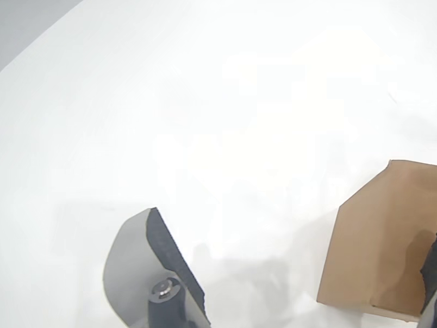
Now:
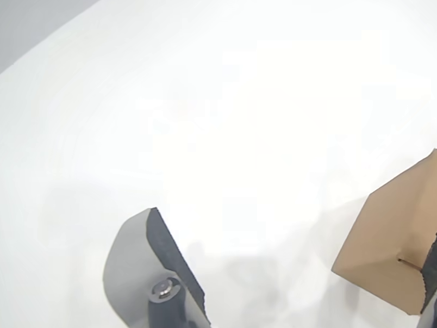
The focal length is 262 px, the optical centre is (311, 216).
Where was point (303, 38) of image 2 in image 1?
[267, 45]
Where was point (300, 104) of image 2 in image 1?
[269, 113]
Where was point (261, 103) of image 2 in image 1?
[227, 117]
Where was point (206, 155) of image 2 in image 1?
[174, 179]
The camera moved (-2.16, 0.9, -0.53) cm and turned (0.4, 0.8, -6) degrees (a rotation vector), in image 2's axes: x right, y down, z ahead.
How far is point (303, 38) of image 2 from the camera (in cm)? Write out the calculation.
Match in image 1: (267, 45)
Lens distortion: too large to triangulate
Depth ≈ 25.7 cm
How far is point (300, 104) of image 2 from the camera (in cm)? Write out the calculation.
Match in image 1: (269, 113)
Lens distortion: small
With the camera's turn undone = (269, 113) rotated by (-0.4, -0.8, 6) degrees = (276, 111)
Shift in x = 276 − 300 = -24 px
Pixels from centre = 276 − 311 = -35 px
Depth = (focal length × move right − pixels from centre × move ahead) / shift = (262 × (-2.16) − (-35) × (-0.53)) / (-24) = (-565.92 − 18.55) / (-24) = -584.47 / (-24) = 24.4 cm
